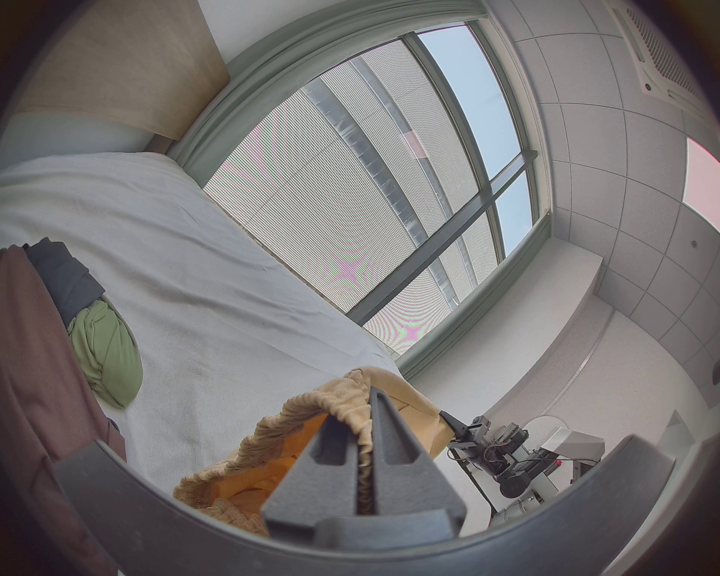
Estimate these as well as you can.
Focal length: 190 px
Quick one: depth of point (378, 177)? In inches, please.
46.0 inches
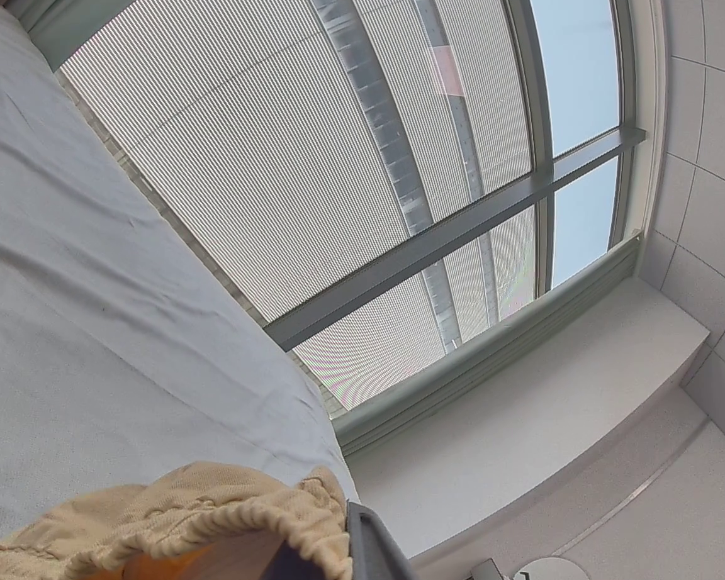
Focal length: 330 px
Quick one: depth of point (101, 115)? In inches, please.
31.3 inches
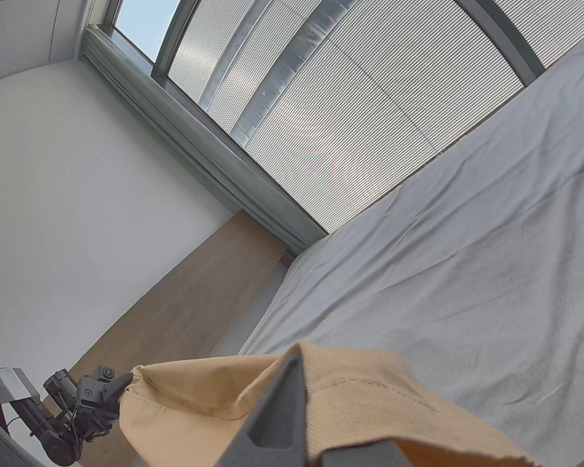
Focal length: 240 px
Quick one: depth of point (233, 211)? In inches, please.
62.4 inches
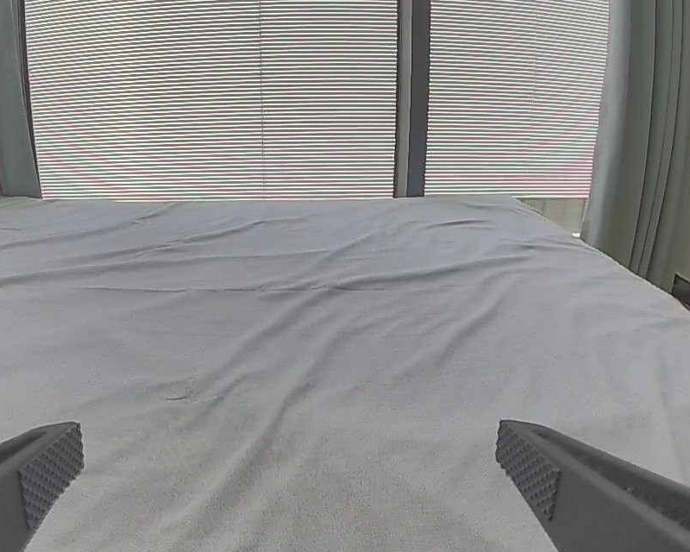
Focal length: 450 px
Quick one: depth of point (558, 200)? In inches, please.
63.6 inches
